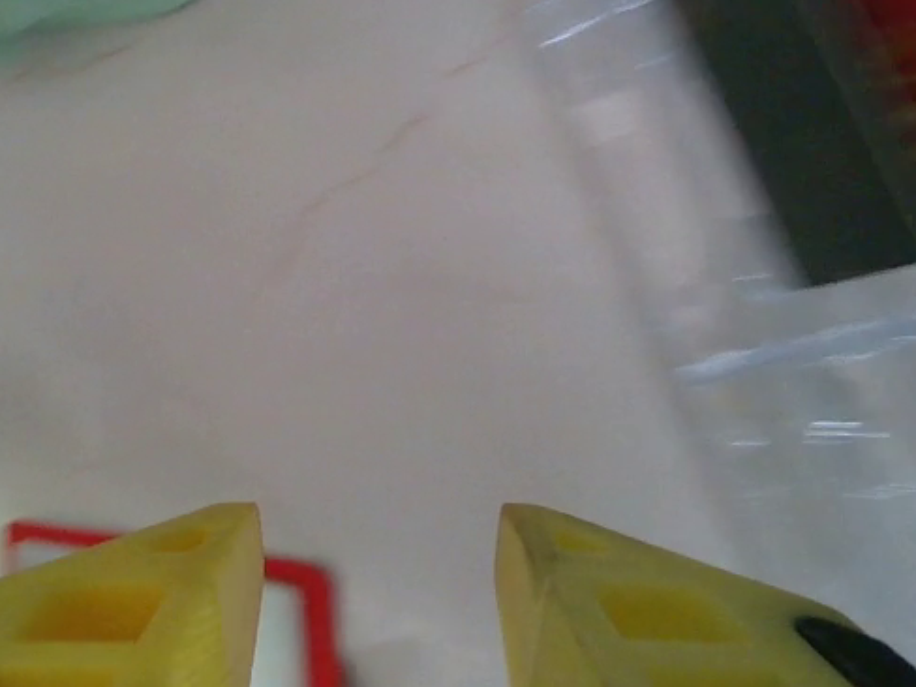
**Which half of the photo, right or left, would you crop off to keep the cards at 851,30?**
left

**If the cards at 851,30 were slid right in the camera's view with the gripper held still, would the two get closer?**
no

